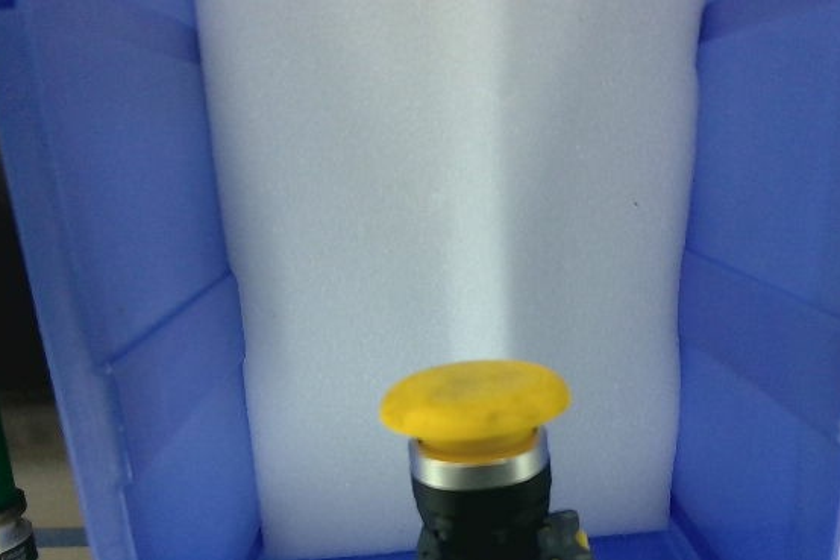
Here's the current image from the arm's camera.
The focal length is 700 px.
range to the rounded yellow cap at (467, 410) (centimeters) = 14.1
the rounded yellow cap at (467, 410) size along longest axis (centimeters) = 4.0
